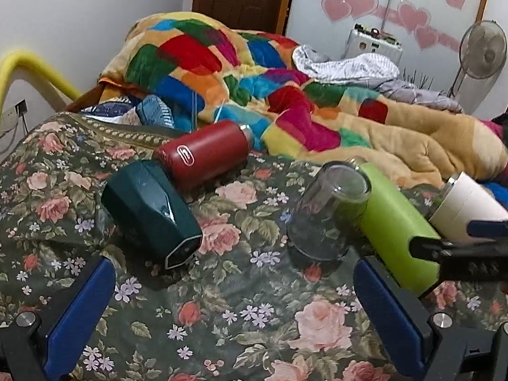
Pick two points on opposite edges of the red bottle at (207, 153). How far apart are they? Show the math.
Physical size ≈ 5.8 cm
Edge pixels: (196, 131), (219, 175)
Size in pixels = √((219 − 196)² + (175 − 131)²) = 50 px
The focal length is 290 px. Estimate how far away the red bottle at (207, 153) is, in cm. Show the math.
Distance from the camera = focal length × physical size ÷ size in pixels = 290 × 5.8 ÷ 50 = 33.6 cm
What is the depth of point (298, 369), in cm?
19.7
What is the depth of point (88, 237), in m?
0.315
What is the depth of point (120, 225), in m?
0.249
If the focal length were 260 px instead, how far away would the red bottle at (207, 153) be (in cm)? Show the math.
Distance from the camera = focal length × physical size ÷ size in pixels = 260 × 5.8 ÷ 50 = 30.2 cm
